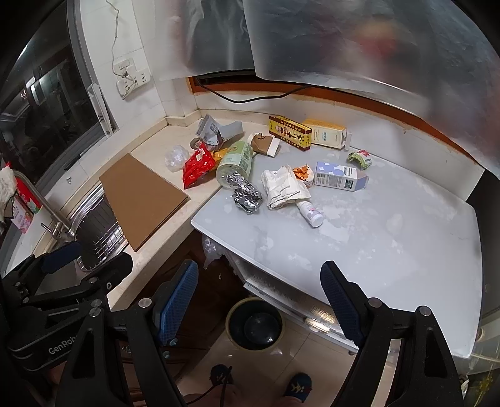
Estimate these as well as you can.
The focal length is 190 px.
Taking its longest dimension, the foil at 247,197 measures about 3.0 inches.
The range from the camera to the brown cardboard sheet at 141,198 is 16.6 inches.
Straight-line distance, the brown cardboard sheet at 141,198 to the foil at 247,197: 11.3 inches.
